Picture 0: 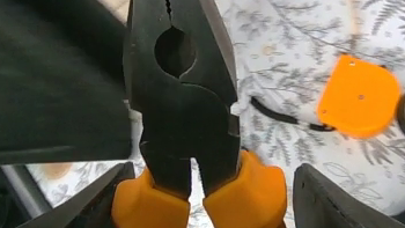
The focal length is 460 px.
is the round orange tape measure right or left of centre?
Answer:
right
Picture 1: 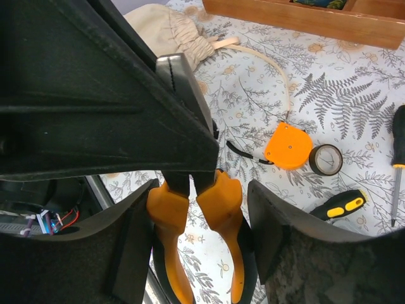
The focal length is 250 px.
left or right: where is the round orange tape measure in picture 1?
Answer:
right
